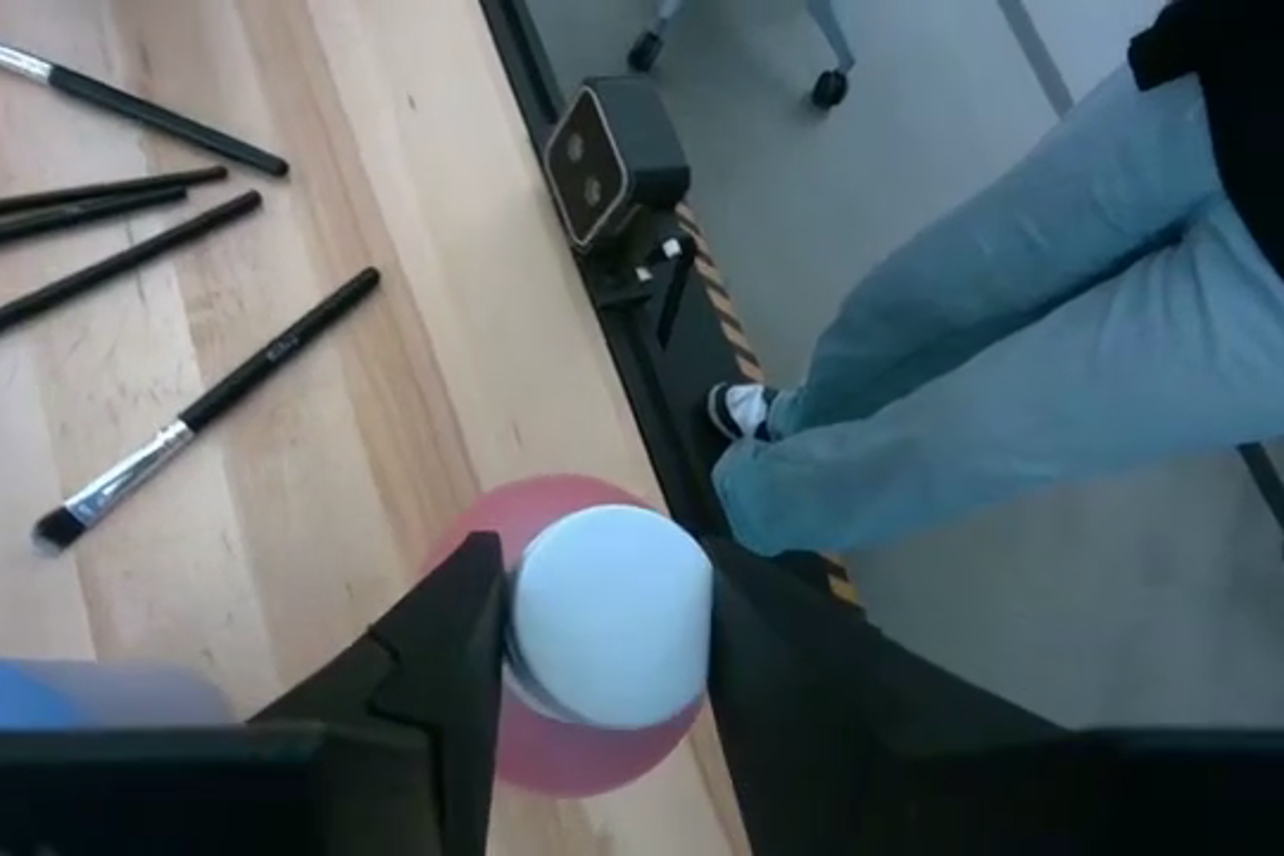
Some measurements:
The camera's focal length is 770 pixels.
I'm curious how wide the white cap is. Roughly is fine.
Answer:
roughly 24 millimetres
